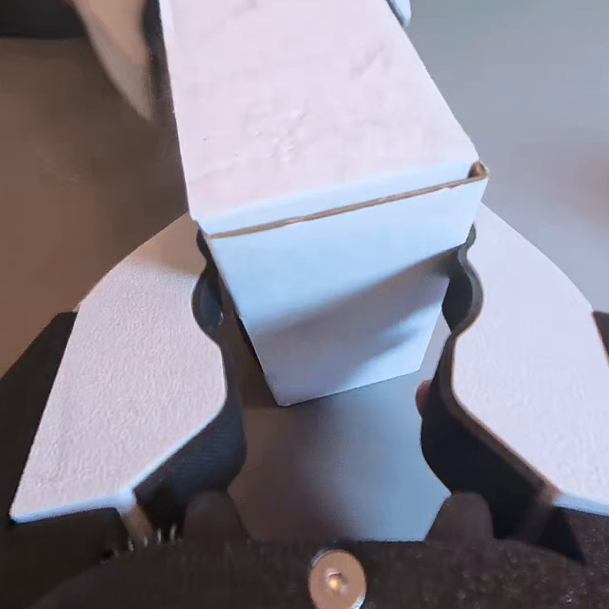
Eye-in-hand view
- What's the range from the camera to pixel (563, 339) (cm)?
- ~8.2 cm
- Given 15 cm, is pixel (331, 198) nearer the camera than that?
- Yep
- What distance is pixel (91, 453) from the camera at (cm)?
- ~7.1 cm
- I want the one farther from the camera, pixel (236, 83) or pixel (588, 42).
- Pixel (588, 42)
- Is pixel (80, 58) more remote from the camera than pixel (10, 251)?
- Yep
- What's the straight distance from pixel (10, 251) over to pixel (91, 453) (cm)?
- ~18.0 cm
